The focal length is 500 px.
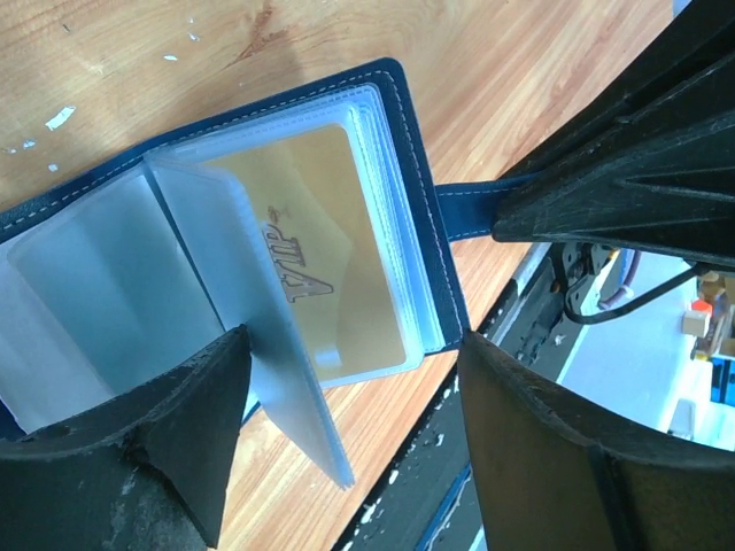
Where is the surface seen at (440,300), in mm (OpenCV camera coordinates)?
(24, 8, 168)

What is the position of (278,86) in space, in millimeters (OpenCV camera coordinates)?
(-33, -69, 180)

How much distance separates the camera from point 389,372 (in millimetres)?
177

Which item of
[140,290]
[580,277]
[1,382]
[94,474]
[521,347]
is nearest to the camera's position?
[94,474]

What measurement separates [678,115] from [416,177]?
6.7 cm

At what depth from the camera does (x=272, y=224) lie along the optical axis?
14.4cm

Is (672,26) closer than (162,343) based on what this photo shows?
Yes

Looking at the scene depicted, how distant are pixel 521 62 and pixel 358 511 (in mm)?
276

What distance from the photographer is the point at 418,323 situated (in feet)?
0.556

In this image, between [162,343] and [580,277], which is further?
[580,277]

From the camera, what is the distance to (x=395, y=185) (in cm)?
14.8

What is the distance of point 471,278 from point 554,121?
14.2 cm

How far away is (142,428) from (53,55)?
0.356 feet

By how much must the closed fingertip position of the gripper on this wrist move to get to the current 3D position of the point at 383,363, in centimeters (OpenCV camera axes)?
(0.9, 1.2, 2.4)

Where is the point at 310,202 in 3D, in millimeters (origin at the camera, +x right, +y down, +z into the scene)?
(-16, -21, 143)

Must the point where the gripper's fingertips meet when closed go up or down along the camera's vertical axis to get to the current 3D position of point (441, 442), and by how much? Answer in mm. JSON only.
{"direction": "down", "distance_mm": 81}

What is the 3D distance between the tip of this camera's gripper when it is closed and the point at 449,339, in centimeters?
4.1

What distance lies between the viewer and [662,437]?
0.252ft

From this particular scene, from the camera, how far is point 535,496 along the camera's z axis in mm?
82

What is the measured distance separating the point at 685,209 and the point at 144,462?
0.151 m

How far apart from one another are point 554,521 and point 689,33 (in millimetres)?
118

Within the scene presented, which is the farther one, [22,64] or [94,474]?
[22,64]

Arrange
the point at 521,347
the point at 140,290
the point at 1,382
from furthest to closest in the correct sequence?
the point at 521,347, the point at 140,290, the point at 1,382

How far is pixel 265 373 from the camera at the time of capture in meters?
0.148

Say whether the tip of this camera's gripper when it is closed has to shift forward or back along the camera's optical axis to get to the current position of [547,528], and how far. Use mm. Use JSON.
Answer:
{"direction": "back", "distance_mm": 71}

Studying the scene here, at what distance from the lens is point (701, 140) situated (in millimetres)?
121

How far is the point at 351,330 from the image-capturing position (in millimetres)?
164
